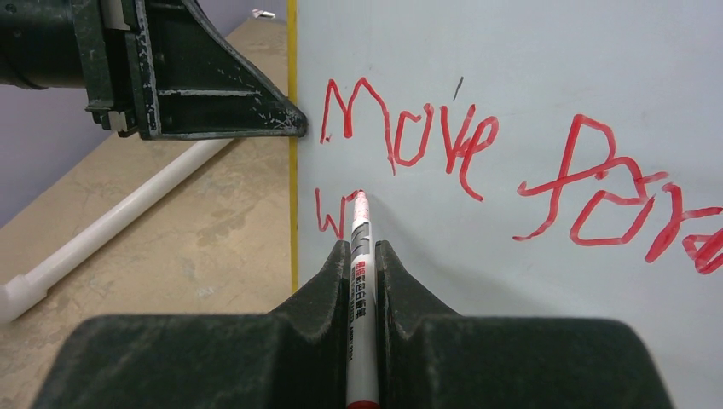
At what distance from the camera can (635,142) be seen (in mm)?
142

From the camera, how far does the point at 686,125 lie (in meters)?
0.131

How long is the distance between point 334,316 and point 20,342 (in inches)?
18.87

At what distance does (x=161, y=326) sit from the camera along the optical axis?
34mm

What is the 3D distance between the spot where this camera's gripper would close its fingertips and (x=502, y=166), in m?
0.084

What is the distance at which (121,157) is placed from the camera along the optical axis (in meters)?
0.522

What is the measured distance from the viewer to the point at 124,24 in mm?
169

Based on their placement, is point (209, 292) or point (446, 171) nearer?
point (446, 171)

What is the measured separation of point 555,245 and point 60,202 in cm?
59.3

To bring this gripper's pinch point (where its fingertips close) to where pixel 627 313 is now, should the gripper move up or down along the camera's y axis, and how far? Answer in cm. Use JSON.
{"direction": "down", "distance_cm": 2.2}

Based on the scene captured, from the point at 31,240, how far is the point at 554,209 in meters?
0.587

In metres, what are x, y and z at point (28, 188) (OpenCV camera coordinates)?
(-0.472, -0.029, 0.507)

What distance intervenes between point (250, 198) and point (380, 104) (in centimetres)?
28.8

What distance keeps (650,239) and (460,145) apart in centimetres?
8.9

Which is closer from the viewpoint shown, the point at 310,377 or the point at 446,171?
the point at 310,377

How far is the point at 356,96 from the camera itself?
205 millimetres

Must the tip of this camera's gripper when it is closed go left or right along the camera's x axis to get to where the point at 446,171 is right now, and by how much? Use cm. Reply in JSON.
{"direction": "right", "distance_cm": 4.2}

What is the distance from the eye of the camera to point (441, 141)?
7.35 inches

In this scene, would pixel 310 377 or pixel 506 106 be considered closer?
pixel 310 377

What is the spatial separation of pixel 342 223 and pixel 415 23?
13.1 cm

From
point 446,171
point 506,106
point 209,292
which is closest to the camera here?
point 506,106

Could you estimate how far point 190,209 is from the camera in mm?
446

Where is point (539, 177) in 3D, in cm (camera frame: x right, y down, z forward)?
(7.7, -1.4, 16.7)

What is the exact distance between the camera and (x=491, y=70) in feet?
0.526

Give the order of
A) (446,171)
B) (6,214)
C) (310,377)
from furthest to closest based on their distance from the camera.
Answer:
1. (6,214)
2. (446,171)
3. (310,377)

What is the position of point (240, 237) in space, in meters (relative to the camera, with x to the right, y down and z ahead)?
(-0.144, 0.031, 0.411)

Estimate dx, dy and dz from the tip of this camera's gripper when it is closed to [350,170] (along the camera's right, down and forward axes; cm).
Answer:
(-0.9, -5.0, 7.9)
